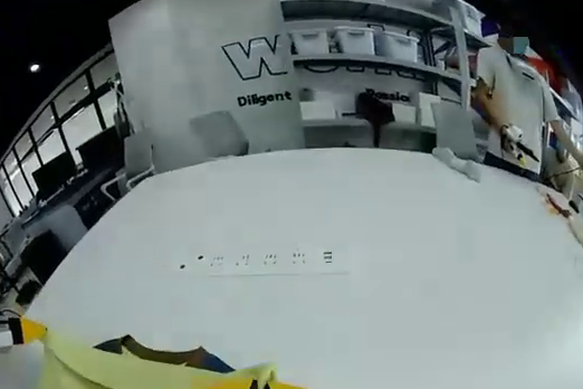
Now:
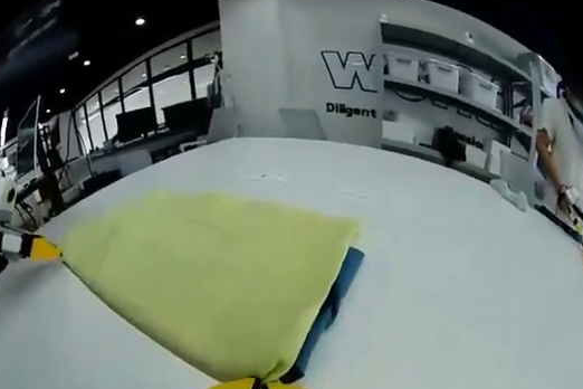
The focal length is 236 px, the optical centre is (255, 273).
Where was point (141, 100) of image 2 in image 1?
[54, 144]
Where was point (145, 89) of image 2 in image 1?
[56, 132]
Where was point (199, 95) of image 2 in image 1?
[108, 124]
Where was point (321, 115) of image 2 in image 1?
[234, 114]
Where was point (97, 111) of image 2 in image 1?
[16, 167]
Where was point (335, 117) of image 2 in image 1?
[249, 111]
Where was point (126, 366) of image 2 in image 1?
out of view
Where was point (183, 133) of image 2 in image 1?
[102, 172]
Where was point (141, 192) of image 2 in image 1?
[70, 315]
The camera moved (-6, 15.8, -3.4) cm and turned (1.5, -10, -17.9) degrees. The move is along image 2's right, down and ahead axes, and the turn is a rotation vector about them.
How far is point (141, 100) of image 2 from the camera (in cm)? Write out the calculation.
In image 1: (54, 144)
Lens distortion: too large to triangulate
Depth ≈ 309.4 cm
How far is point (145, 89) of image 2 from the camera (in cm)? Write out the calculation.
In image 1: (56, 132)
Lens distortion: too large to triangulate
Depth ≈ 292.9 cm
